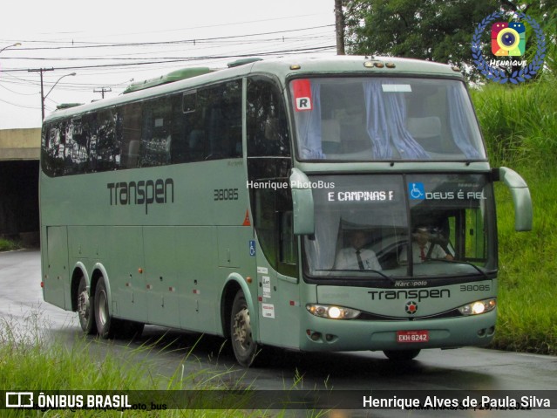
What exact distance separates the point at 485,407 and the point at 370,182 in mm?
3005

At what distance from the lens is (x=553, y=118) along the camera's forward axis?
23.2 meters

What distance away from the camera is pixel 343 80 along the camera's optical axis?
12.9 metres

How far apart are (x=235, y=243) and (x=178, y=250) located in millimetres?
2033

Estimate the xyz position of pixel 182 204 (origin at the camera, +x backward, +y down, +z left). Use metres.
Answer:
(-15.57, -0.06, 1.32)

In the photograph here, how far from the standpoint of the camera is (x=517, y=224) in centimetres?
1245

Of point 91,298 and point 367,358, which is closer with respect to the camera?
point 367,358

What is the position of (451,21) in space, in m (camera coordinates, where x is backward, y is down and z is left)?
(-39.10, -6.48, -6.00)

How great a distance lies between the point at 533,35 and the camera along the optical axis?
1018 inches

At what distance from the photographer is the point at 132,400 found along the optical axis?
8.26 metres

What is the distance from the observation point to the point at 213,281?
48.5ft

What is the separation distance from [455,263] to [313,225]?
192cm

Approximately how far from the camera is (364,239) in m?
12.2

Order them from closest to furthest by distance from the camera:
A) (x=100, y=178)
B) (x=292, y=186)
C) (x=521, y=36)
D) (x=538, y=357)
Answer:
(x=292, y=186) < (x=538, y=357) < (x=100, y=178) < (x=521, y=36)

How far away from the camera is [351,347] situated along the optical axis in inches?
476

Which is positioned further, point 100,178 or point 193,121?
point 100,178

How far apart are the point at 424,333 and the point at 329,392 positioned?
138cm

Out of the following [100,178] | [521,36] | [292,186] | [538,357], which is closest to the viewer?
[292,186]

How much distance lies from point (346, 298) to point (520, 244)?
877 cm

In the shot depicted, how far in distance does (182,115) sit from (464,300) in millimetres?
5132

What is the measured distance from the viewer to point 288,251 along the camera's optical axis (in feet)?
41.5

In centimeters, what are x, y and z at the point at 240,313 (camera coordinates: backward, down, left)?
(-1390, 129, 47)

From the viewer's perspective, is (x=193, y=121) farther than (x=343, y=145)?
Yes
